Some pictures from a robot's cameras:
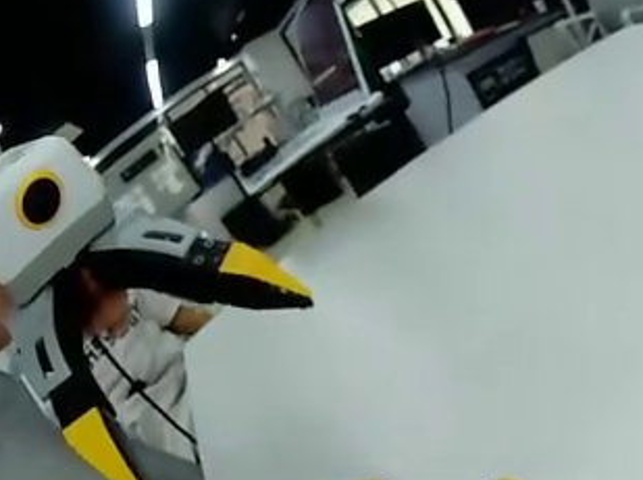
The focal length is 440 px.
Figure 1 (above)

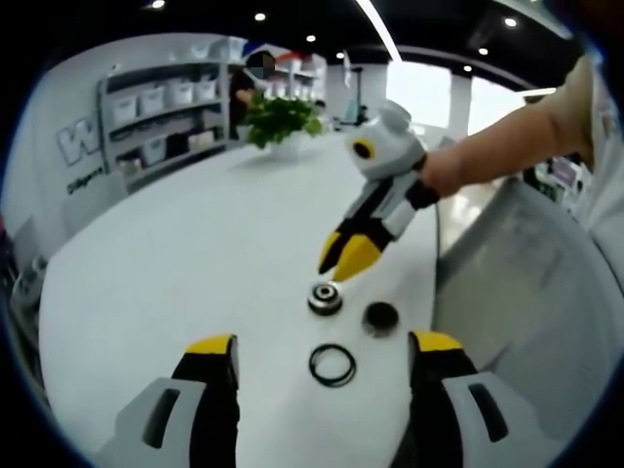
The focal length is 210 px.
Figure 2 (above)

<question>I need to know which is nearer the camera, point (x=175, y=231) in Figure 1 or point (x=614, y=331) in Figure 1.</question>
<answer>Point (x=614, y=331) in Figure 1.</answer>
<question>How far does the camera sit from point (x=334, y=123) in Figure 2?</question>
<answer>Approx. 210.0 cm.</answer>
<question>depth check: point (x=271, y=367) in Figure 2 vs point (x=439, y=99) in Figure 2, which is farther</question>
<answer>Point (x=439, y=99) in Figure 2.</answer>
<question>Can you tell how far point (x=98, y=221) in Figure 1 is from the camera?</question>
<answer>Approx. 22.6 cm.</answer>
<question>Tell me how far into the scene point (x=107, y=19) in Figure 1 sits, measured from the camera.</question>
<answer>Approx. 289.9 cm.</answer>
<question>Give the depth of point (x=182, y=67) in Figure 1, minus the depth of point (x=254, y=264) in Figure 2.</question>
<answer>417.6 cm.</answer>
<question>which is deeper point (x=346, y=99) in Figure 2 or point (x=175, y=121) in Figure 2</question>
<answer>Point (x=346, y=99) in Figure 2.</answer>
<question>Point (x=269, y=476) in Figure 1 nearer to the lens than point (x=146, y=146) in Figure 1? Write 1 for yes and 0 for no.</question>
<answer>1</answer>
